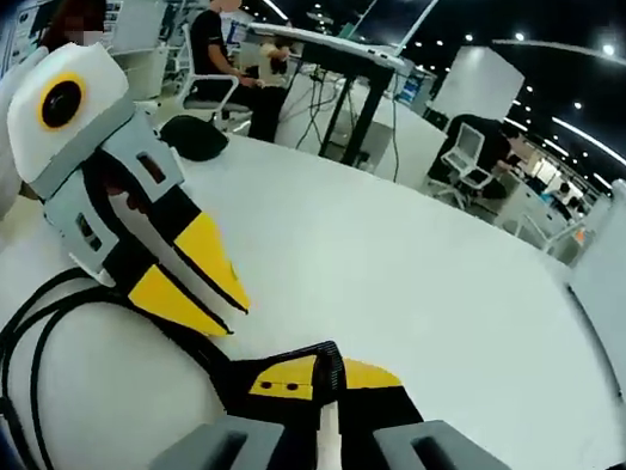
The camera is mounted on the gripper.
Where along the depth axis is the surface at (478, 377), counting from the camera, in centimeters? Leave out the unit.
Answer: 14.3
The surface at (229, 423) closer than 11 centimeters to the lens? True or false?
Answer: True.
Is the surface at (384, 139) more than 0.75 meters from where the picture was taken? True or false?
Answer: True.
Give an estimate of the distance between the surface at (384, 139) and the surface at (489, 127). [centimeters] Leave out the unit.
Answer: 164.9
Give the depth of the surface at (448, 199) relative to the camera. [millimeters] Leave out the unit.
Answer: 2824
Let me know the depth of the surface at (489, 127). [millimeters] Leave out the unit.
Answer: 2192
